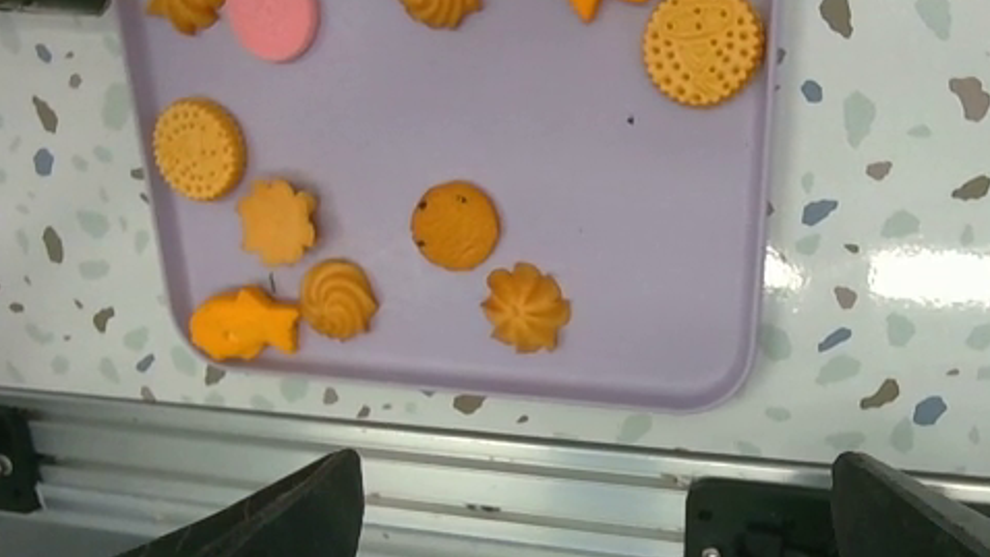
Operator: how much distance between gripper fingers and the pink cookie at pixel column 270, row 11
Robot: Roughly 32.0 cm.
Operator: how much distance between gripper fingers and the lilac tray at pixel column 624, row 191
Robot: Roughly 23.5 cm.
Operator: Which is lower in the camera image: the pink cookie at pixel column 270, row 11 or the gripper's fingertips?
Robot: The gripper's fingertips.
